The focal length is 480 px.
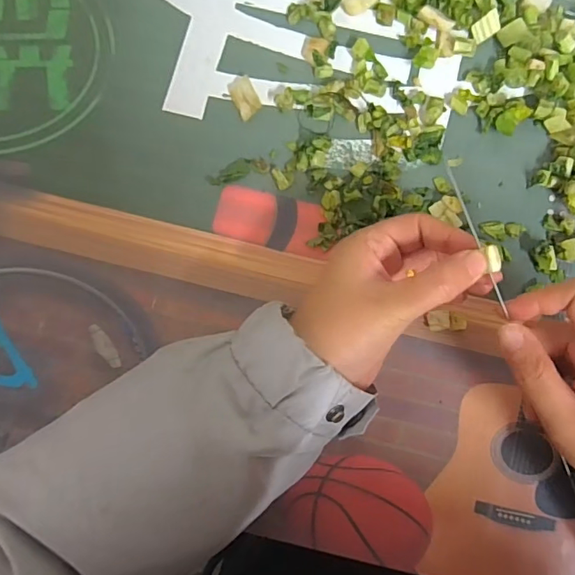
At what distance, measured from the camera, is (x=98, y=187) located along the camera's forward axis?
1.184ft

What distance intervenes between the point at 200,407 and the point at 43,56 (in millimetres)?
300

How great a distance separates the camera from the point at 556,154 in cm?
30.3

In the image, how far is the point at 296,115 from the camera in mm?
344

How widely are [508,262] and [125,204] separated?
0.265 meters

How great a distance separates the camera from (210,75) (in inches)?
14.23

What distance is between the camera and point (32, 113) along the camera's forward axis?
378 mm

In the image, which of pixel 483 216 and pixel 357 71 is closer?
pixel 483 216

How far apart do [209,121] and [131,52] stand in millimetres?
78

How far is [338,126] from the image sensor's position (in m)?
0.337

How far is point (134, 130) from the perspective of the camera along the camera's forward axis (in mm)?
364

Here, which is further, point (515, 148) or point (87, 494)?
point (515, 148)

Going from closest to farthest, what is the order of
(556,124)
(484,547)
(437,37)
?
1. (484,547)
2. (556,124)
3. (437,37)

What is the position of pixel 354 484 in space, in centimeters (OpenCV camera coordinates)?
(4.5, 12.5, 29.5)

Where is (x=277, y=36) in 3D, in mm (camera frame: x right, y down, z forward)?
(-2, -177, 359)

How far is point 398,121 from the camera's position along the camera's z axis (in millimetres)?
328

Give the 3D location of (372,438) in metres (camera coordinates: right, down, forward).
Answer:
(0.057, 0.098, 0.300)

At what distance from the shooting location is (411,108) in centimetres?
32.9

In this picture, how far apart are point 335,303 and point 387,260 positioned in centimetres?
4.1

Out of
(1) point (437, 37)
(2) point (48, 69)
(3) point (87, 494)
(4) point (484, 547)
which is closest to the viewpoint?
(3) point (87, 494)

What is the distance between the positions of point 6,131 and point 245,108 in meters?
0.168

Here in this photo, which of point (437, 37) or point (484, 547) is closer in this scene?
point (484, 547)

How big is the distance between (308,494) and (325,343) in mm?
123
